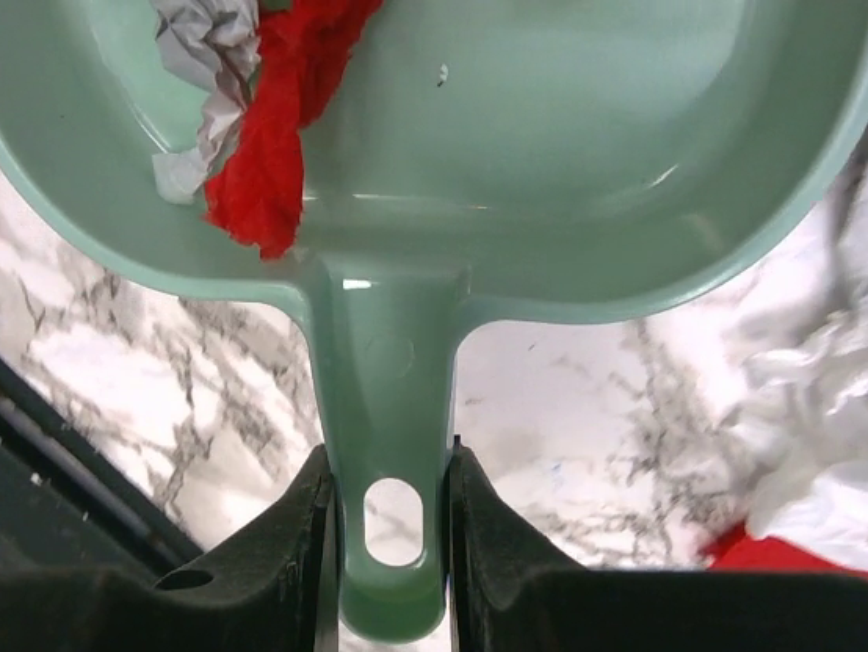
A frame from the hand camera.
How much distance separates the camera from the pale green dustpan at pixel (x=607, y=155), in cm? 11.6 cm
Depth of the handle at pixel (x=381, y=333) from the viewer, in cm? 11.3 cm
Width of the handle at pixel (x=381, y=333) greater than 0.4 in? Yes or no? yes
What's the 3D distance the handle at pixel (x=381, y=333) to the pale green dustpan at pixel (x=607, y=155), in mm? 54 mm
